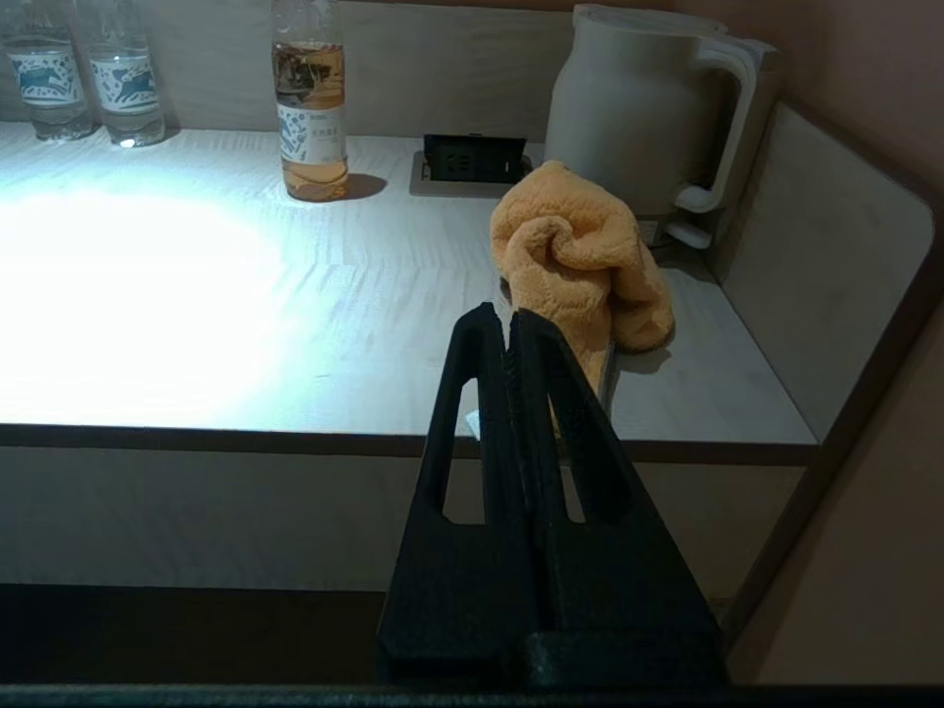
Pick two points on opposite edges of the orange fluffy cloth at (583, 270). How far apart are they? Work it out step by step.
True size ≈ 15.8 cm
Endpoints: (508, 191), (657, 347)
Apparent size = √((657 − 508)² + (347 − 191)²) = 216 px
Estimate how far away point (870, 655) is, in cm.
38.8
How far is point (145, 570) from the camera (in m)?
0.46
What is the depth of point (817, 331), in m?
0.40
